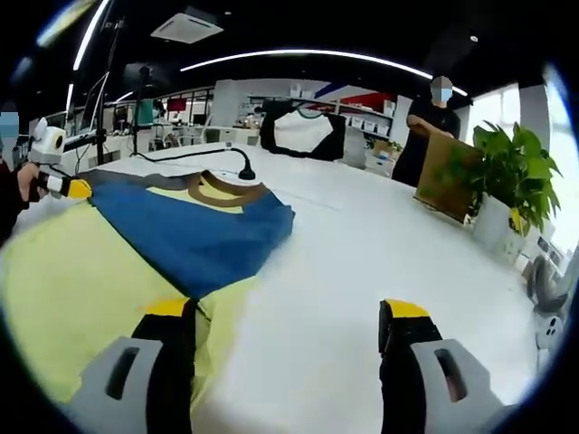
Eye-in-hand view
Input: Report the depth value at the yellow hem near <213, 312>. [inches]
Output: ~4.1 in.
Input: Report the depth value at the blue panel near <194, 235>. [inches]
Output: ~6.8 in.
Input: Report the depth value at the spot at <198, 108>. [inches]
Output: ~223.1 in.
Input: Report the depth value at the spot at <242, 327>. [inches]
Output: ~4.2 in.
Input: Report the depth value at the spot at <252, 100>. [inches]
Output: ~197.8 in.
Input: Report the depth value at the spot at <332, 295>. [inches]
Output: ~5.8 in.
